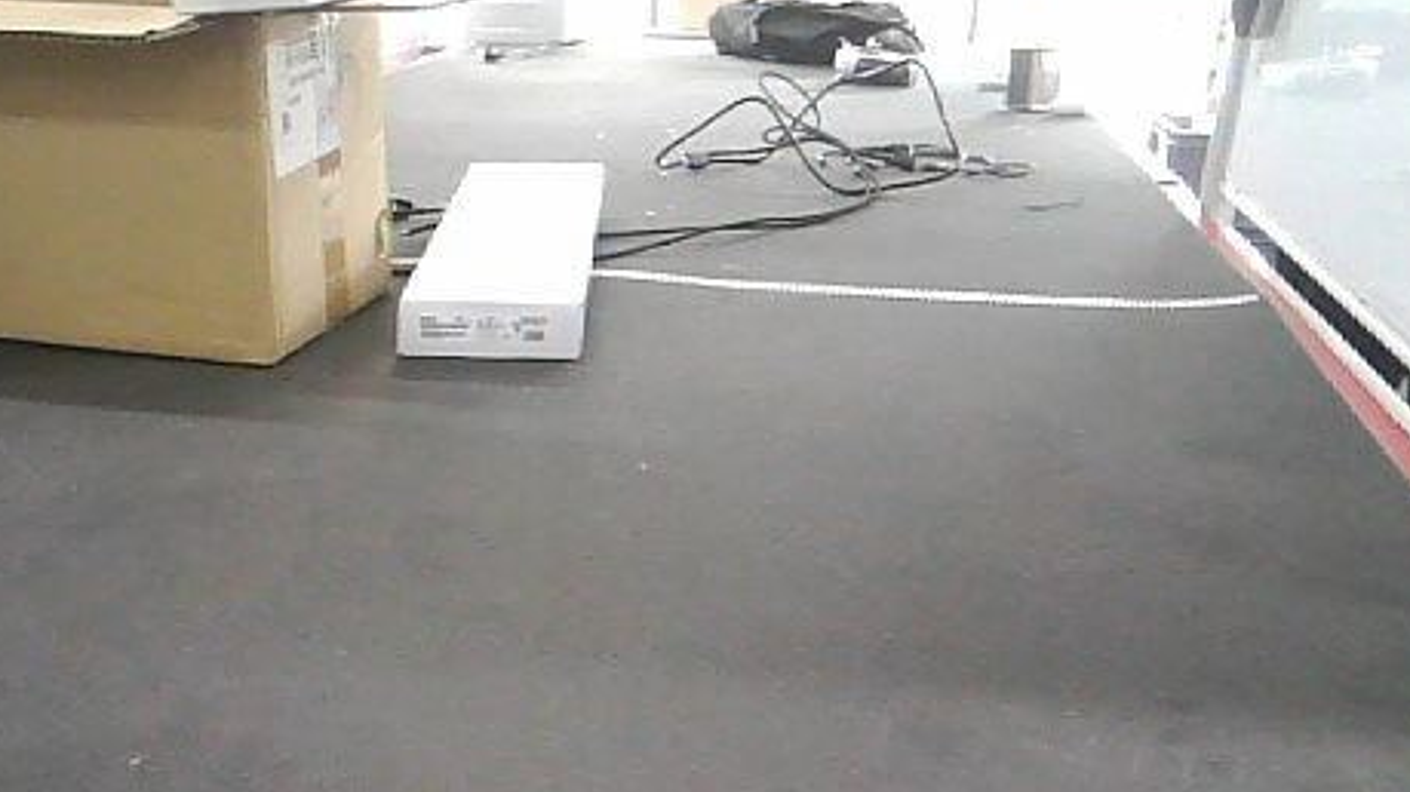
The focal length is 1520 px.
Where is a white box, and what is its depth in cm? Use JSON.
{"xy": [496, 290], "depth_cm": 114.5}
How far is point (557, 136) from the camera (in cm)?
217.3
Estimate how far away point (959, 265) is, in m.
1.430
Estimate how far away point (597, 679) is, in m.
0.689
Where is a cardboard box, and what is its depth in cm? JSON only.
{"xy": [105, 176], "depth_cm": 109.0}
